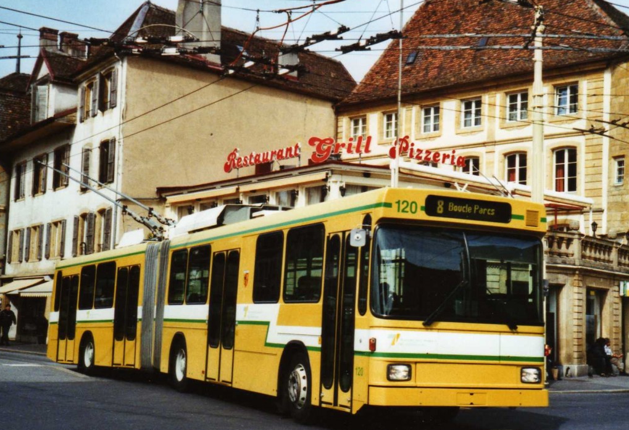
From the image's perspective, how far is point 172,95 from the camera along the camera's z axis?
41045mm

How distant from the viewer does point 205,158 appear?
4213 cm

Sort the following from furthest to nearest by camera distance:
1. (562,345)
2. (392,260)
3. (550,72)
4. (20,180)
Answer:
(20,180) > (550,72) > (562,345) > (392,260)

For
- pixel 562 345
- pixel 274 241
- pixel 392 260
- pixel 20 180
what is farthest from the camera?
pixel 20 180

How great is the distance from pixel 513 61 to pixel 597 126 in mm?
5535

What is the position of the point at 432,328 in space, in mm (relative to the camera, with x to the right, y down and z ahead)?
(1361, 1311, 10998)

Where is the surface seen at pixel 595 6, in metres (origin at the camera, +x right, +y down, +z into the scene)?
(12.42, -9.20, 41.92)

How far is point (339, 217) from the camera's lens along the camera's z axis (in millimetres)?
12035

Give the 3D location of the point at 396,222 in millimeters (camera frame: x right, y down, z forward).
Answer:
(955, 86, 11090)

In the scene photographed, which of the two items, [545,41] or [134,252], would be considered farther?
[545,41]

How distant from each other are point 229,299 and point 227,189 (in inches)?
859

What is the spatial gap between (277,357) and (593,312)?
20772 millimetres

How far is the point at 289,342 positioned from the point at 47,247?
1432 inches

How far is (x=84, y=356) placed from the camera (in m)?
22.3

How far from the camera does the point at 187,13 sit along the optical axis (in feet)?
137

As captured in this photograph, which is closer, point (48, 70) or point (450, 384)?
point (450, 384)

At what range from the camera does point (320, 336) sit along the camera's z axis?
12.2m

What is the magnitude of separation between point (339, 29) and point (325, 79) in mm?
35477

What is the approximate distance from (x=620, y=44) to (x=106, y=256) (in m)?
27.4

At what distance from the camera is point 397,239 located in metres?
11.1

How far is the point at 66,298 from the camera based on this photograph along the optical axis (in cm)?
2358

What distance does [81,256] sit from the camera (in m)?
23.1

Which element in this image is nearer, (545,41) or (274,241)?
(274,241)
